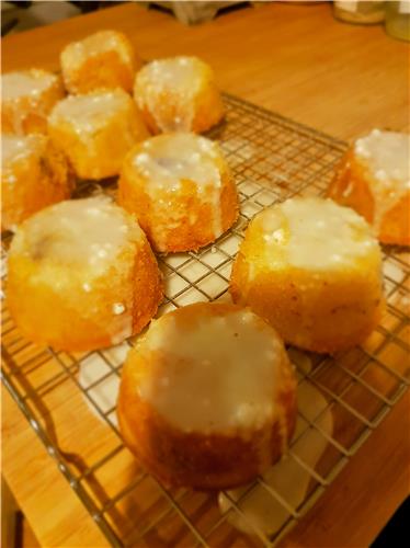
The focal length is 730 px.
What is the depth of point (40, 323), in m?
0.33
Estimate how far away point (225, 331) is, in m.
0.29
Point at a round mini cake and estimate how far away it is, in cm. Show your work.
Pixel: (207, 397)
Endpoints: (185, 484), (229, 305)
Span in the image = √((229 - 185)² + (484 - 305)²) = 184 px
Physical span ≈ 7.0 cm
Distance = focal length · physical span / span in the image = 730 · 7.0 / 184 = 27.8 cm
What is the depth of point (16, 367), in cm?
34.3
